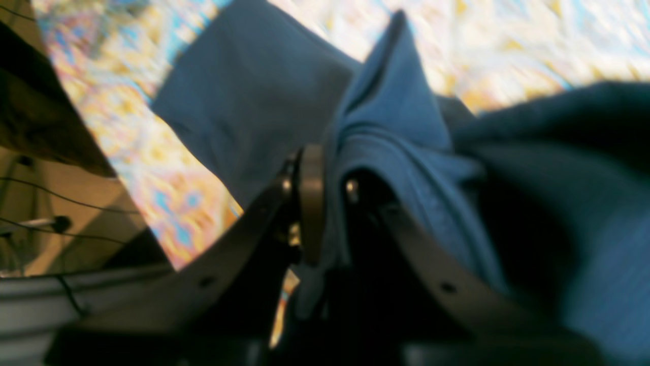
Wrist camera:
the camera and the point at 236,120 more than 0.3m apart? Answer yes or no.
No.

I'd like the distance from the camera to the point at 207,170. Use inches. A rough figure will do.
10in.

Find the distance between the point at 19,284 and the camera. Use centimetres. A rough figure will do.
21cm, roughly.

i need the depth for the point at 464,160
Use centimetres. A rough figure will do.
That's 18cm.

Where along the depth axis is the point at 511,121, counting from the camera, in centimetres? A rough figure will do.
Depth: 19cm.

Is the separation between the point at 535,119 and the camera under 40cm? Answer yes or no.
Yes.

